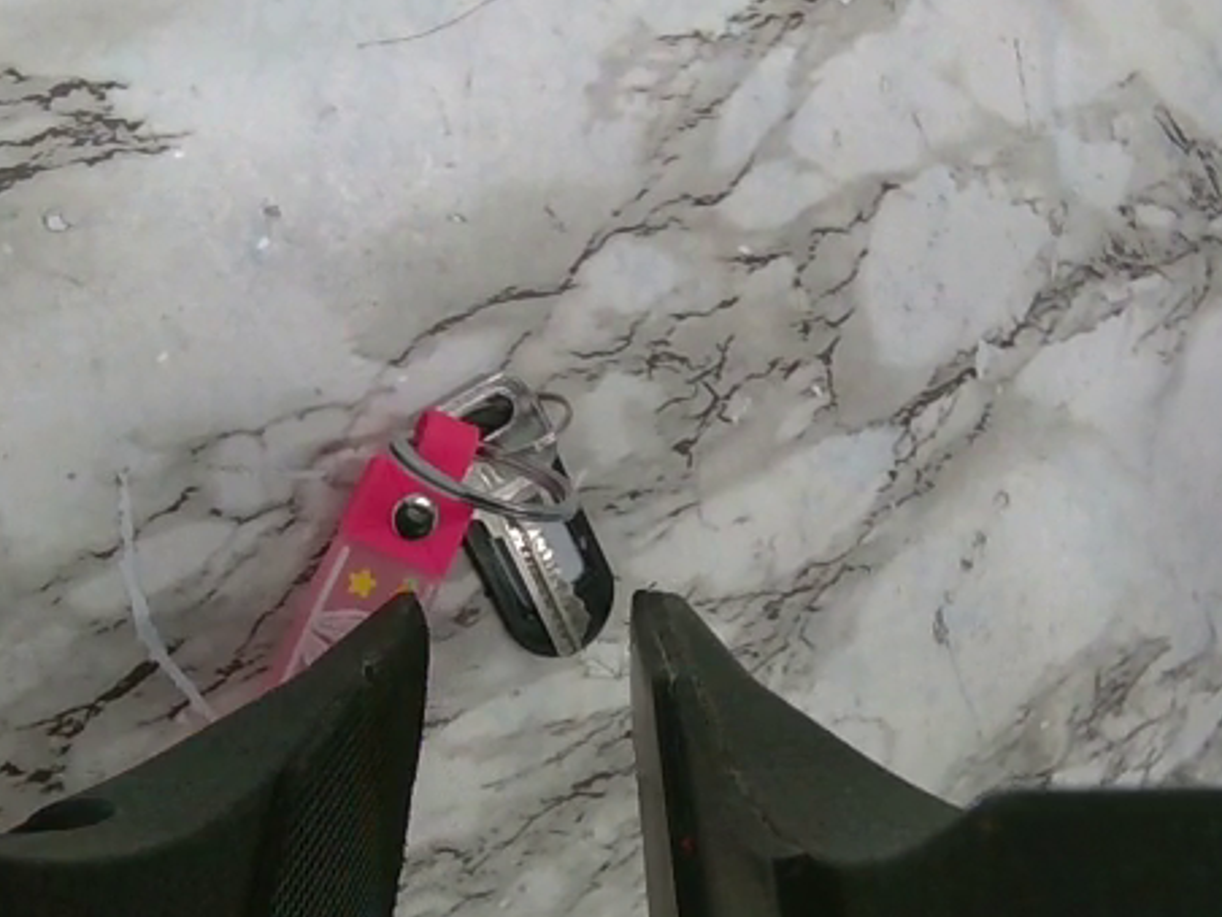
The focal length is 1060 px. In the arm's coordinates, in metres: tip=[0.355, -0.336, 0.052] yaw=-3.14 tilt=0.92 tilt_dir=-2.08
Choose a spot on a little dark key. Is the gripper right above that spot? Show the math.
Little dark key: pixel (533, 585)
Spot straight below the gripper: (447, 586)
Error right in the picture ≈ 0.021 m
Error up in the picture ≈ -0.003 m
Picture right, in the arm's axes = (cos(yaw), sin(yaw)) = (cos(-3.14), sin(-3.14)) = (-1.000, -0.002)
Picture up, in the arm's axes = (-sin(yaw), cos(yaw)) = (0.002, -1.000)
Move = error right × picture right + error up × picture up = 0.021 × (-1.000, -0.002) + (-0.003) × (0.002, -1.000) = (-0.021, 0.003) m
Target = tip + move = (0.355, -0.336) + (-0.021, 0.003) = (0.334, -0.333) m
Length of the move = √((-0.021)² + 0.003²) = 0.021 m
Lined up (within 0.02 m)? 0.021 ≥ 0.02, so no
